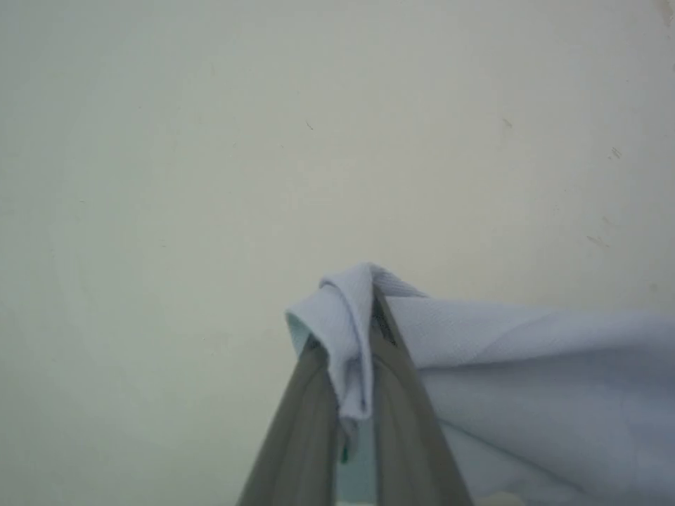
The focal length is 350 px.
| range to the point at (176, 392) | 47.4 cm |
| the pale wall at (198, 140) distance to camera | 37.0 cm |
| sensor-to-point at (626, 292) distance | 35.9 cm |
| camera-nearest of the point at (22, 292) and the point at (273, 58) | the point at (273, 58) |
